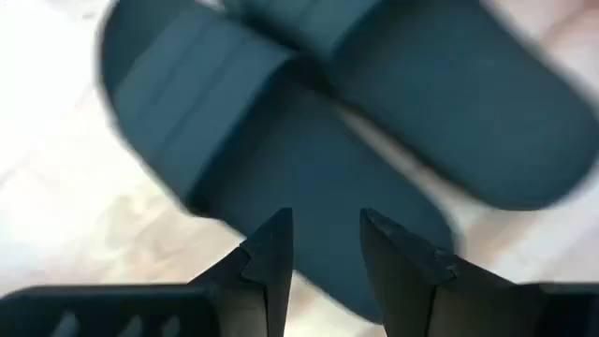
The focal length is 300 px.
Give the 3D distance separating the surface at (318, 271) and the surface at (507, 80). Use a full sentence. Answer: The estimated distance from the surface at (507, 80) to the surface at (318, 271) is 14.4 centimeters.
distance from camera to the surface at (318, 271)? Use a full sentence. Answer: The range from the camera to the surface at (318, 271) is 16.4 centimeters.
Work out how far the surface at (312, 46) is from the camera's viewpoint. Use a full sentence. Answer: The z-distance from the camera to the surface at (312, 46) is 13.4 centimeters.
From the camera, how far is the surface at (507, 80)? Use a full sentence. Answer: The z-distance from the camera to the surface at (507, 80) is 16.1 centimeters.
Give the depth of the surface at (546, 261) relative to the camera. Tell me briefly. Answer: The depth of the surface at (546, 261) is 17.3 centimeters.
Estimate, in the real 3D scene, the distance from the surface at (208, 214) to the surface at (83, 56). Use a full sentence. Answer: The actual distance between the surface at (208, 214) and the surface at (83, 56) is close to 14.9 centimeters.
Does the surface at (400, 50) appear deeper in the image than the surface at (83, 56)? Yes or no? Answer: No.
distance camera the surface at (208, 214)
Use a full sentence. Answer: Seen from the camera, the surface at (208, 214) lies at a depth of 15.8 centimeters.
